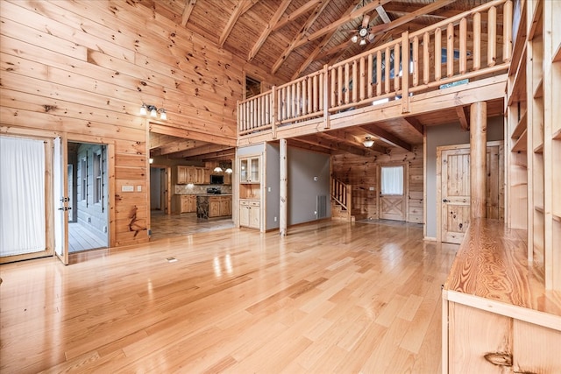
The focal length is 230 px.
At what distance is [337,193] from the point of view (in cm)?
853

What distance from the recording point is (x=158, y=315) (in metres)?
2.18

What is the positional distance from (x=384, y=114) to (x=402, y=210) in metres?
5.42

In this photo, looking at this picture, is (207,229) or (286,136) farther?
(207,229)

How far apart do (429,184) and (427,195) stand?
27cm

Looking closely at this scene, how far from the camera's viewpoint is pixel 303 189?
7383mm

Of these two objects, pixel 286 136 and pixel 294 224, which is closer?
pixel 286 136

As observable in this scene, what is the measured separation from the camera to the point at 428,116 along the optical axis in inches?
178

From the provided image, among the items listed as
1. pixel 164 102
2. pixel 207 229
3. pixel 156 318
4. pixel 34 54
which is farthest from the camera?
pixel 207 229

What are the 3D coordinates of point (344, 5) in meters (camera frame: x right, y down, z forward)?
(1.79, -5.03, 6.50)

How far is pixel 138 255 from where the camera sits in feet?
13.5

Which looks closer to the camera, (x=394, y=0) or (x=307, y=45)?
(x=394, y=0)

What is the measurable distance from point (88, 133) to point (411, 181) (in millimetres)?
8894

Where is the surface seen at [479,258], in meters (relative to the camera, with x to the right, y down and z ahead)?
(1.25, 0.45, 1.47)

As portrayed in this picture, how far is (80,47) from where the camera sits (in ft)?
13.5

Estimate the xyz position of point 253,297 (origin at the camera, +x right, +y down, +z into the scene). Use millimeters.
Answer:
(-289, 1194, 2533)

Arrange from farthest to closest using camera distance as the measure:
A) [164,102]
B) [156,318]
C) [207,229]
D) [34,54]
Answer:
[207,229] → [164,102] → [34,54] → [156,318]

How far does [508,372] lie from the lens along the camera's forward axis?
2.96 ft

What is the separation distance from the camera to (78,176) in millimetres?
8273

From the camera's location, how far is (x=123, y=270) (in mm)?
3369

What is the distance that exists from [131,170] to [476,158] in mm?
5945

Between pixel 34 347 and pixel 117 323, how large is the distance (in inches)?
20.2

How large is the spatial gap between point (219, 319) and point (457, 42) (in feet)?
28.2
